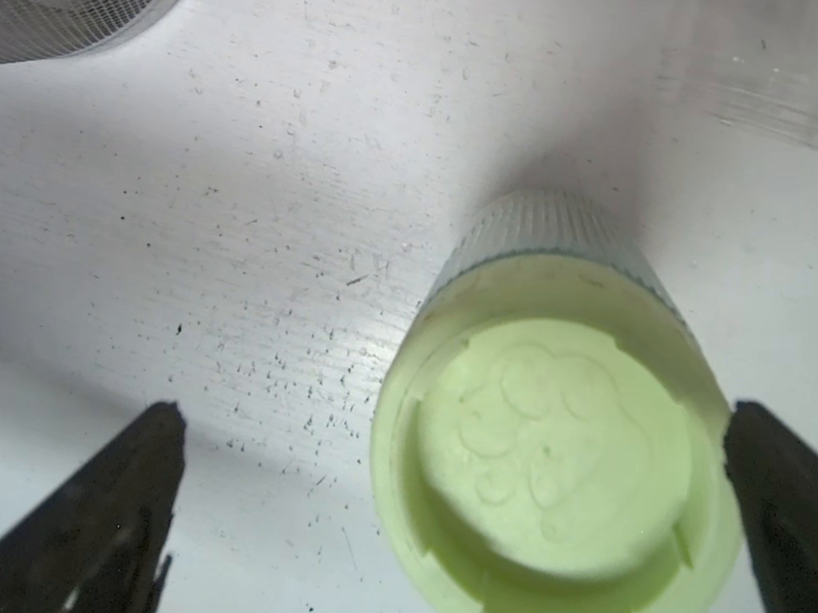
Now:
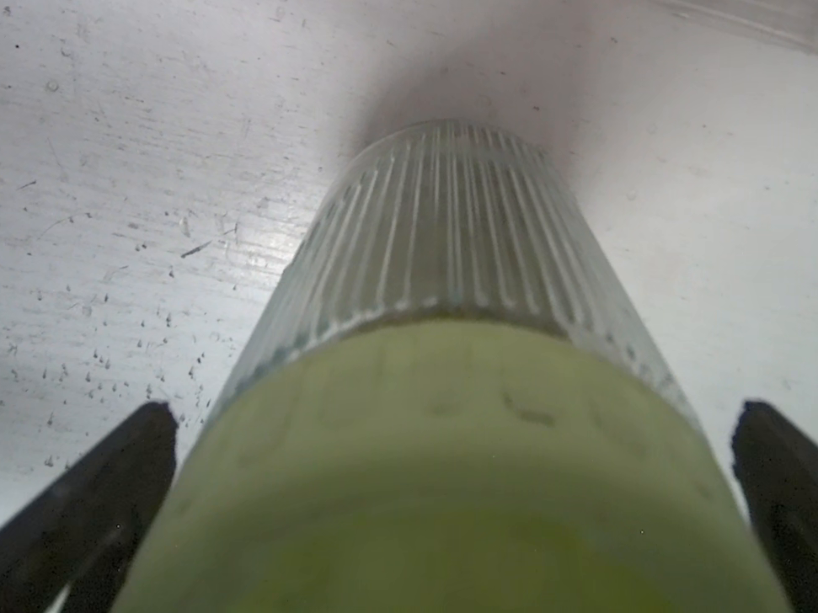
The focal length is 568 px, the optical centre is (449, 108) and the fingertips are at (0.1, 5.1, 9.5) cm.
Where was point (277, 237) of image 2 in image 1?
[416, 275]
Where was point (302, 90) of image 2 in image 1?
[442, 166]
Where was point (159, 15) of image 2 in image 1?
[353, 109]
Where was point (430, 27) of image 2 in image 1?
[536, 124]
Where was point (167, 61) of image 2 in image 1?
[354, 141]
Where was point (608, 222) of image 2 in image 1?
[675, 285]
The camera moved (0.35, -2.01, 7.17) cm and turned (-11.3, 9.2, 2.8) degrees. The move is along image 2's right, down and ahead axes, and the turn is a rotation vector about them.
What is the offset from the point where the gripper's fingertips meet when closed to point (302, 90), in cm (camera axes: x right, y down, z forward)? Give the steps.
Same point in image 1: (442, 166)
Lens distortion: small
Corrected for the turn = (442, 166) rotated by (11.3, -9.2, -2.8) degrees = (350, 56)
Parallax in x = 350 - 302 = 48 px
Pixels from centre = 350 - 449 = -99 px
Depth = (focal length × move right - pixels from centre × move ahead) / parallax = (568 × 0.35 - (-99) × 7.17) / 48 = (198.8 - (-709.83)) / 48 = 908.63 / 48 = 18.9 cm
Right of the camera = (x - centre x) × depth / focal length = (302 - 449) × 18.9 / 568 = -4.9 cm
Down from the camera = (y - centre y) × depth / focal length = (90 - 108) × 18.9 / 568 = -0.6 cm
Offset = (right, down, depth) - fingertips = (-4.9, -0.6, 18.9) - (0.1, 5.1, 9.5) = (-5.0, -5.7, 9.4) cm
Between the fingers? no
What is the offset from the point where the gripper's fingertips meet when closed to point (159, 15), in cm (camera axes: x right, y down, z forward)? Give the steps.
Same point in image 1: (353, 109)
Lens distortion: small
Corrected for the turn = (353, 109) rotated by (11.3, -9.2, -2.8) degrees = (250, 0)
Parallax in x = 250 - 159 = 91 px
Pixels from centre = 250 - 449 = -199 px
Depth = (focal length × move right - pixels from centre × move ahead) / parallax = (568 × 0.35 - (-199) × 7.17) / 91 = (198.8 - (-1426.83)) / 91 = 1625.63 / 91 = 17.9 cm
Right of the camera ≈ -9.2 cm
Down from the camera ≈ -2.7 cm
Offset = (right, down, depth) - fingertips = (-9.2, -2.7, 17.9) - (0.1, 5.1, 9.5) = (-9.3, -7.8, 8.4) cm
Between the fingers? no
